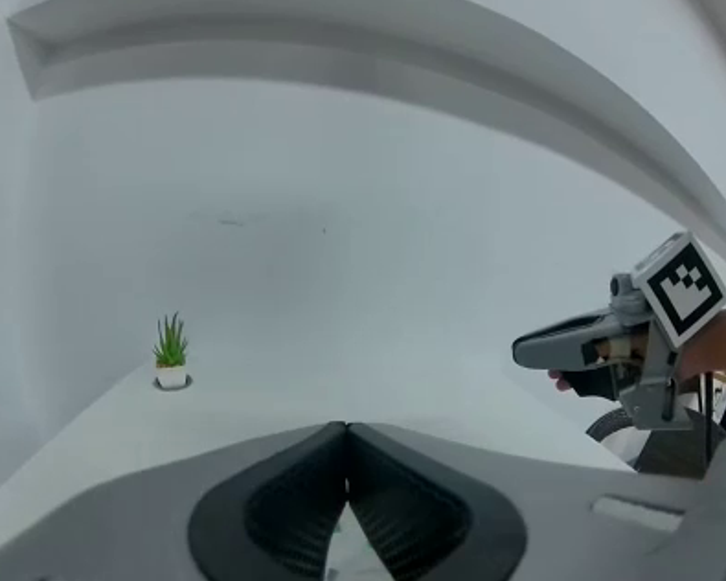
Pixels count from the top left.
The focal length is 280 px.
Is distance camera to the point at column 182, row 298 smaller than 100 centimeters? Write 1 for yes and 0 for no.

1

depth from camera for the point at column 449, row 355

approximately 62.0 centimeters

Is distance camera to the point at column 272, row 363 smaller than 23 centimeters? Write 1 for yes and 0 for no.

0

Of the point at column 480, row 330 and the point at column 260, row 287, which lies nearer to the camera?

the point at column 260, row 287

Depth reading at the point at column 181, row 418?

approximately 33.5 centimeters

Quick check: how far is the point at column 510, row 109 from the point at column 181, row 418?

approximately 91.1 centimeters

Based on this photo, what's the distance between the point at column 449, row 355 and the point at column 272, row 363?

approximately 39.2 centimeters

